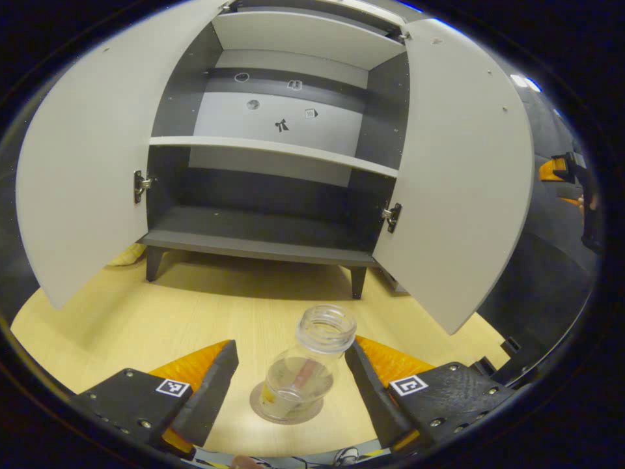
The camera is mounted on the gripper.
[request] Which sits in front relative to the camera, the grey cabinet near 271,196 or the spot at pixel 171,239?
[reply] the spot at pixel 171,239
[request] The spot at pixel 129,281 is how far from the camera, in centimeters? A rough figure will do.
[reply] roughly 31 cm
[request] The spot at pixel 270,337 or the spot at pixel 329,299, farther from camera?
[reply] the spot at pixel 329,299
